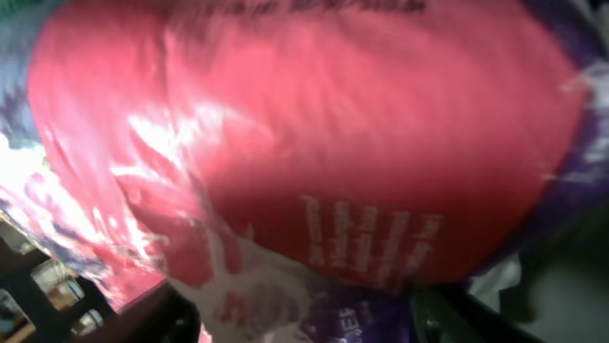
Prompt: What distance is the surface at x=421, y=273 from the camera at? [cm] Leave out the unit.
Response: 7.2

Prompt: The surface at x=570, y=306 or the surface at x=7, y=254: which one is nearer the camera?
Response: surface at x=570, y=306

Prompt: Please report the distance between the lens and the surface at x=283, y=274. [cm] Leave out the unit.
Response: 7.0

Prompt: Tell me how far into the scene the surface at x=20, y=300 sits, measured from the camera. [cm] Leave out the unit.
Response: 14.7

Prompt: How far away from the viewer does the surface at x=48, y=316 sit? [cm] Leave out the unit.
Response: 15.4

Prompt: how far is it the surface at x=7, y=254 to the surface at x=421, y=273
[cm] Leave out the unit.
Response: 18.4

